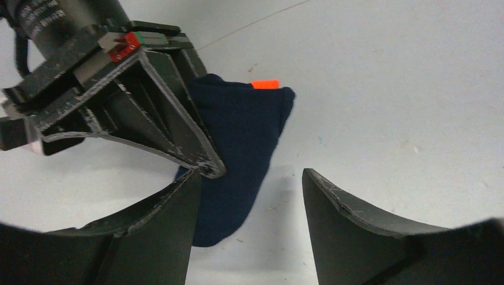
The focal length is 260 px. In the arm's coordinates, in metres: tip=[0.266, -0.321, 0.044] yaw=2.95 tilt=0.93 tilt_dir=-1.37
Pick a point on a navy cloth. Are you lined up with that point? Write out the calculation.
Navy cloth: at (243, 112)
Going straight down, the gripper lands at: (269, 169)
Offset right in the image ≈ -0.008 m
Offset up in the image ≈ 0.037 m
Image right, in the arm's axes = (cos(yaw), sin(yaw)) = (cos(2.95), sin(2.95)) = (-0.982, 0.190)
Image up, in the arm's axes = (-sin(yaw), cos(yaw)) = (-0.190, -0.982)
Move = offset right × image right + offset up × image up = -0.008 × (-0.982, 0.190) + 0.037 × (-0.190, -0.982) = (0.001, -0.038) m
Target = tip + move = (0.266, -0.321) + (0.001, -0.038) = (0.267, -0.359) m
Distance to move = √(0.001² + (-0.038)²) = 0.038 m
Lined up (within 0.02 m)? 0.038 ≥ 0.02, so no
